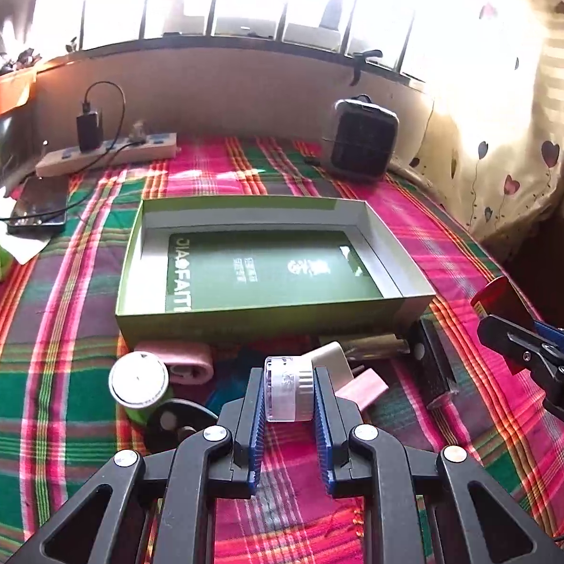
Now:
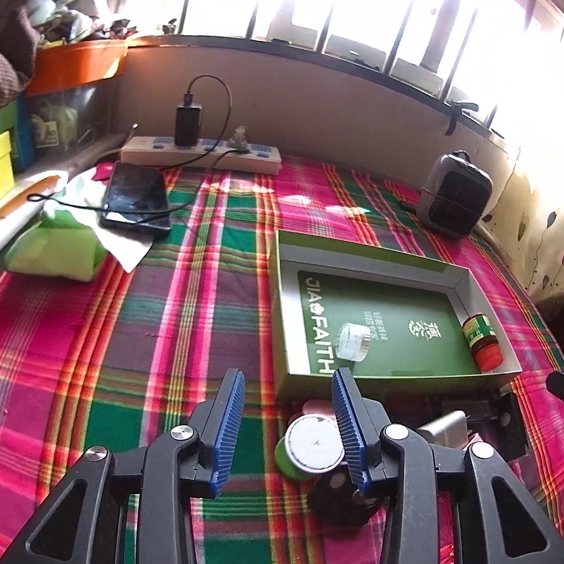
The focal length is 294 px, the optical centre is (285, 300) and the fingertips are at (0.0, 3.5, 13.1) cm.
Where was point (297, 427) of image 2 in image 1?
[120, 364]
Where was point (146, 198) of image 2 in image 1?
[47, 202]
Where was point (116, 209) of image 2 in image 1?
[20, 216]
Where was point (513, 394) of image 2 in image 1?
[432, 323]
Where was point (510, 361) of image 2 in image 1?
[419, 285]
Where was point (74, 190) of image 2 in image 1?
out of view
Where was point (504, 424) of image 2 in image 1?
[419, 357]
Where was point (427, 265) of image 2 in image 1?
[314, 204]
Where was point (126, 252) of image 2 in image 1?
[23, 249]
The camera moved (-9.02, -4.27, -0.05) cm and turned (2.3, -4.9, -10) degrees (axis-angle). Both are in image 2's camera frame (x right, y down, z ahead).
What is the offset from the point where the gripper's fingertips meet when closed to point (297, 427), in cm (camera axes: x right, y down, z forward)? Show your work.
Same point in image 1: (120, 364)
Lens distortion: too large to triangulate
Depth ≈ 14.9 cm
Right of the camera ≈ 0.7 cm
Down from the camera ≈ 6.9 cm
From the fingertips = (right, down, depth) - fingertips = (0.7, 6.9, 14.9) - (0.0, 3.5, 13.1) = (0.7, 3.4, 1.8) cm
Is that point where the fingertips would close? no
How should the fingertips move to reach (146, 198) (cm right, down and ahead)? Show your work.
Same point in image 1: (47, 202)
Lens distortion: too large to triangulate
Depth ≈ 28.6 cm
Right of the camera ≈ -15.5 cm
Down from the camera ≈ -11.4 cm
From the fingertips = (right, down, depth) - fingertips = (-15.5, -11.4, 28.6) - (0.0, 3.5, 13.1) = (-15.5, -14.9, 15.5) cm
Is that point where the fingertips would close? no
